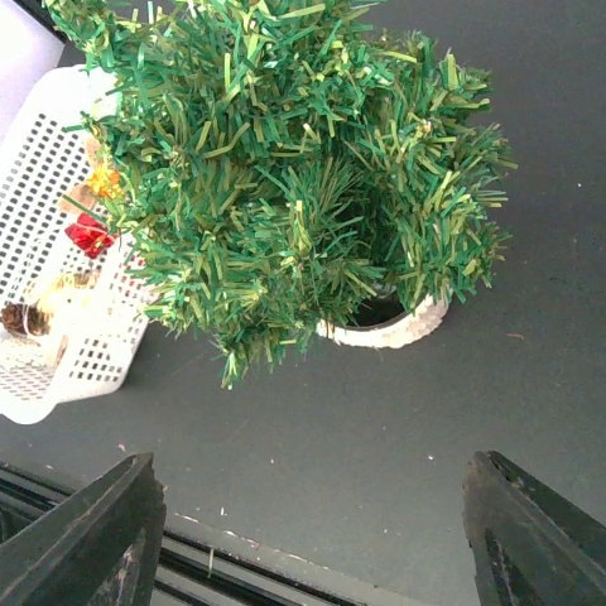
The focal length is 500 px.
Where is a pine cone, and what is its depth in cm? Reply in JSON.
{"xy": [22, 321], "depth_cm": 58.6}
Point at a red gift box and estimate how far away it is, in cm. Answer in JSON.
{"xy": [86, 232], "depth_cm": 57.8}
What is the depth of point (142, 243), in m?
0.214
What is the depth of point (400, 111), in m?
0.185
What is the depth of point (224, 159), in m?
0.184
